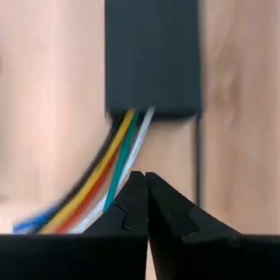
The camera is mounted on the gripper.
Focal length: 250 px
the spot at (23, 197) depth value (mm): 167
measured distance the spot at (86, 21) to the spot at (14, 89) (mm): 71
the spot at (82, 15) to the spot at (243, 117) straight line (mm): 136
